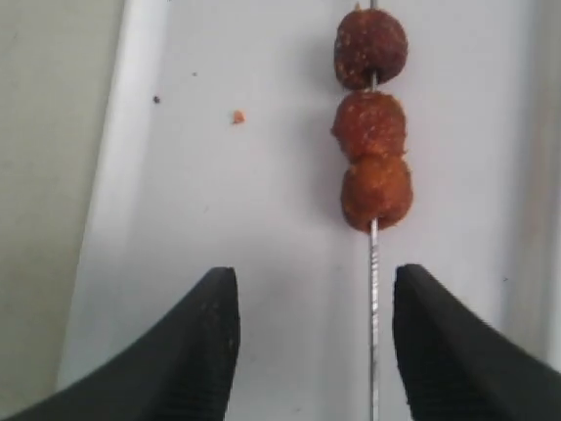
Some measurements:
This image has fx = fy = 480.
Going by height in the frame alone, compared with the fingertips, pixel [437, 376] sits lower.
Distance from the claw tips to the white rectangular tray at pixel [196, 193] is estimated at 98 mm.
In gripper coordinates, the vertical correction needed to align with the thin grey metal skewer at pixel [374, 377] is 41 mm down.
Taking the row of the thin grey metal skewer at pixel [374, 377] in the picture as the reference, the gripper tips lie above it.
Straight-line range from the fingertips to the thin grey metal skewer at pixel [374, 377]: 48 mm.
